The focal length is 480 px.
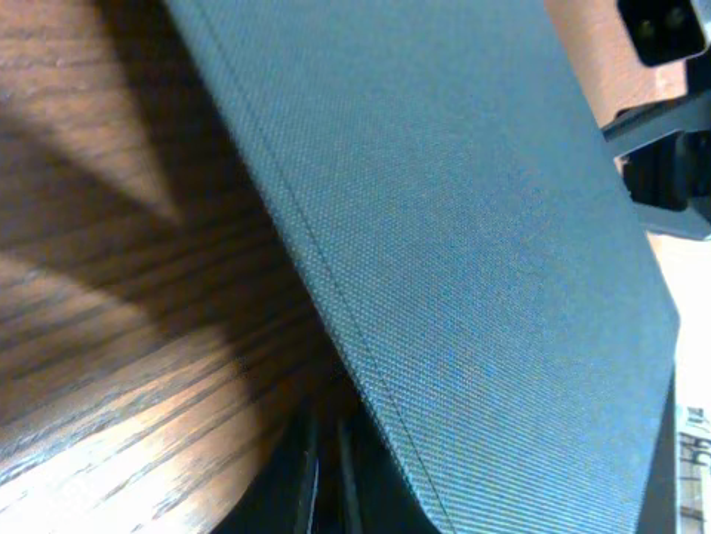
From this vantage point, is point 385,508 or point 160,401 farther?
point 160,401

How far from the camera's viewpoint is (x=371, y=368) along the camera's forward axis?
0.281 feet

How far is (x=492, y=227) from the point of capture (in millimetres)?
122

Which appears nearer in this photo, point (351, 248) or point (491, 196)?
point (351, 248)

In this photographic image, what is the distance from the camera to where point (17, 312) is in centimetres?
8.9

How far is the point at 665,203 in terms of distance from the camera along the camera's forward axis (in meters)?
0.231

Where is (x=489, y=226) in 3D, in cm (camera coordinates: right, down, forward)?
(3.3, -1.0, 12.1)

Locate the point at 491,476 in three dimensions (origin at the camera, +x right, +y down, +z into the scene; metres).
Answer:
(0.028, 0.044, 0.101)

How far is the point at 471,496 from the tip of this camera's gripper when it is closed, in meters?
0.031

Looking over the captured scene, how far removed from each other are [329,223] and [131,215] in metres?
0.051

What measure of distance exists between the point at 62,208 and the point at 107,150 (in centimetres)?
1.6

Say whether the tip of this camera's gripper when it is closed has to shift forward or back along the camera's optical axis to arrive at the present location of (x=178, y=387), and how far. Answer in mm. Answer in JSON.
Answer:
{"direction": "forward", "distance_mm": 21}

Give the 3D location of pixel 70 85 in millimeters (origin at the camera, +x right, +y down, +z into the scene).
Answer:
(-59, -38, 96)

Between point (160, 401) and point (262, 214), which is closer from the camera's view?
point (160, 401)

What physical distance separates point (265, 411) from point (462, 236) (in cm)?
7.5

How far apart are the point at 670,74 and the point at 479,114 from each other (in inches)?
28.10

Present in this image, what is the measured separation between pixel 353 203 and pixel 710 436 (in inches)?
103.06

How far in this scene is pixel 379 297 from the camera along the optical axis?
9.0 centimetres

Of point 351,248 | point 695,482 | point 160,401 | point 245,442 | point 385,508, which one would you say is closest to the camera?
point 385,508

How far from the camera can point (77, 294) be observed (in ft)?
0.321

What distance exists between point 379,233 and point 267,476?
4.8 cm

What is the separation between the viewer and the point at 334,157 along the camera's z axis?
0.091 metres

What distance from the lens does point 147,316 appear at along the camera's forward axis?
0.361 feet

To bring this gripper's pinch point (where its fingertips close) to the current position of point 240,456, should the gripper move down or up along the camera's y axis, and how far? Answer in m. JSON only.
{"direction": "down", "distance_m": 0.018}

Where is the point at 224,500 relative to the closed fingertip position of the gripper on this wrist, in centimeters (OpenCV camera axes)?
(-3.0, 2.9, 3.2)

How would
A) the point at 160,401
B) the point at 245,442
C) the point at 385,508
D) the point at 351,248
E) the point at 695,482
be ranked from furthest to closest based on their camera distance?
the point at 695,482
the point at 245,442
the point at 160,401
the point at 351,248
the point at 385,508

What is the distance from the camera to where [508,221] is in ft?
0.421
